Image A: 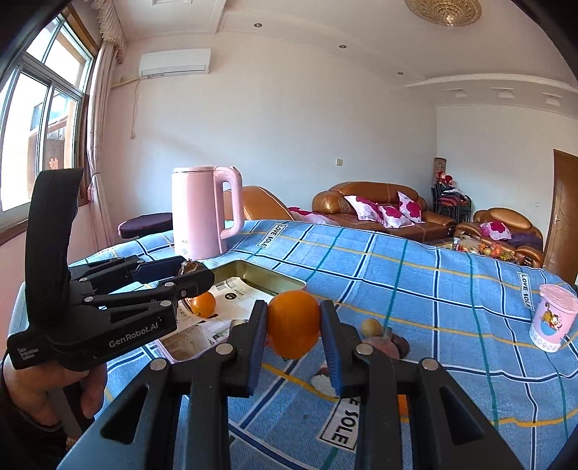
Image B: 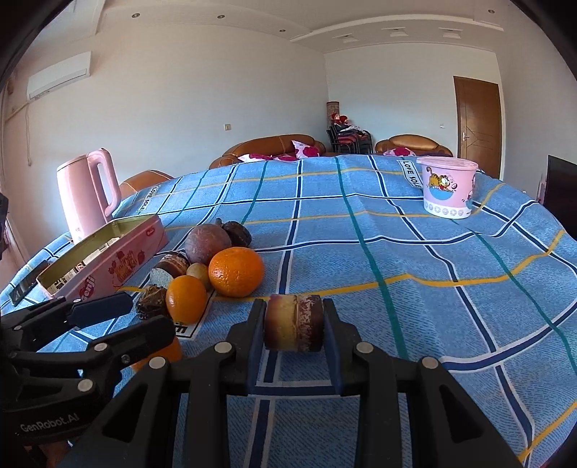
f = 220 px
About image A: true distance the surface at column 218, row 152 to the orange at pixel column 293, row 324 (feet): 7.9
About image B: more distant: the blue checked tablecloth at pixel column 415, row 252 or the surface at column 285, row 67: surface at column 285, row 67
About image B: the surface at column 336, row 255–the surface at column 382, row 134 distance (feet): 13.9
